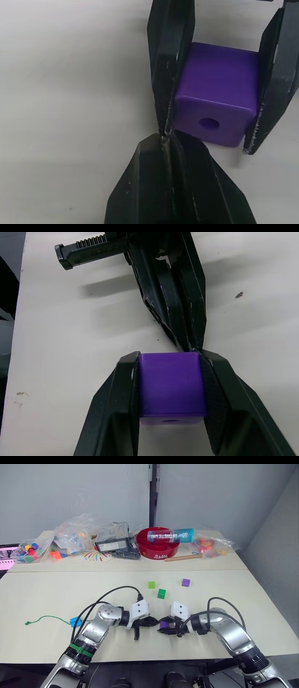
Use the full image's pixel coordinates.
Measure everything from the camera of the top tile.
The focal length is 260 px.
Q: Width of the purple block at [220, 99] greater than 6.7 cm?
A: no
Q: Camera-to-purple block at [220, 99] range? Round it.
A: roughly 9 cm
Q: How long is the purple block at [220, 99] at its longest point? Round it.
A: roughly 4 cm
